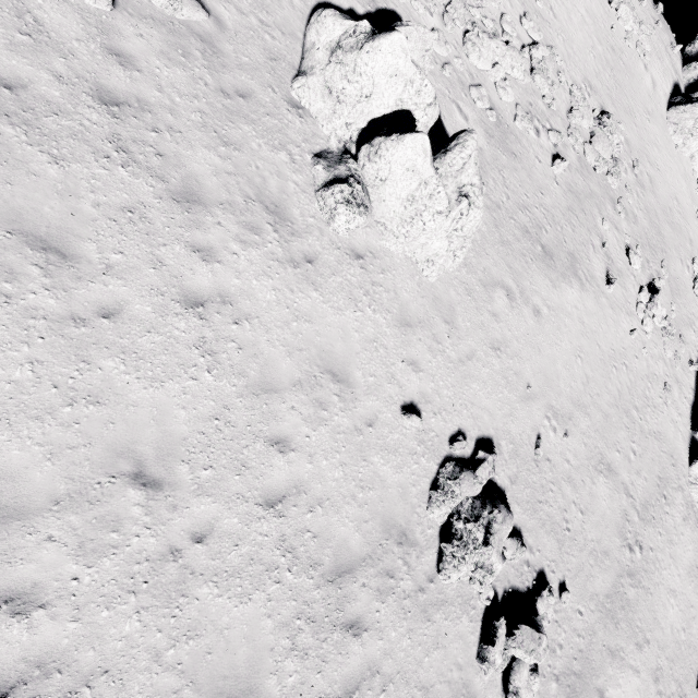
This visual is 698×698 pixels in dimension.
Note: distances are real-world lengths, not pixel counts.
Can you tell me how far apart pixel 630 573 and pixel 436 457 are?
38.7ft

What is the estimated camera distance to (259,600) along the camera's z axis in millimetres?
6422

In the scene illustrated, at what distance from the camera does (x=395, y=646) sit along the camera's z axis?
776 centimetres

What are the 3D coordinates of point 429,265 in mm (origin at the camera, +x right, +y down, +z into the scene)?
(2309, -2404, 10055)

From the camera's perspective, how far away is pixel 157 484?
5887 millimetres

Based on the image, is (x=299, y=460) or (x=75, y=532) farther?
(x=299, y=460)

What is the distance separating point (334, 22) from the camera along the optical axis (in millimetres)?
8289

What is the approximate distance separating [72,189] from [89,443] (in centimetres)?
435

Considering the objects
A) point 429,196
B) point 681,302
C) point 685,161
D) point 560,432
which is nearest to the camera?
point 429,196

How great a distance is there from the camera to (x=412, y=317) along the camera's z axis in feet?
32.1

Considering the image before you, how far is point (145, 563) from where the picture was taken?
561cm

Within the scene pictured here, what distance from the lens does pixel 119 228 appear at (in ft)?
20.7

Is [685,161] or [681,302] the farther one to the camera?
[685,161]

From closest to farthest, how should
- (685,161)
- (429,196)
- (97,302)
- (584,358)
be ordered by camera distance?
(97,302)
(429,196)
(584,358)
(685,161)

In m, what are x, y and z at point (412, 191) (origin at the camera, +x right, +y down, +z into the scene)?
(1.56, -3.85, 8.52)

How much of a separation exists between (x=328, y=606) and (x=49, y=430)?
6042 millimetres

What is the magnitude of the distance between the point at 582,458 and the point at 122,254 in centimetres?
1597

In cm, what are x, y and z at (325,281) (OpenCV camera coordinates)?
(-56, -161, 840)

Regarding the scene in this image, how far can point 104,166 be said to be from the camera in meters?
6.39

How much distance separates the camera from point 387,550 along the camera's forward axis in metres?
8.12

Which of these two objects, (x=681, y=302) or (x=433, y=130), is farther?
(x=681, y=302)

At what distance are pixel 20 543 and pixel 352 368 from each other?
6.32m

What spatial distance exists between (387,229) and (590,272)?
1175cm
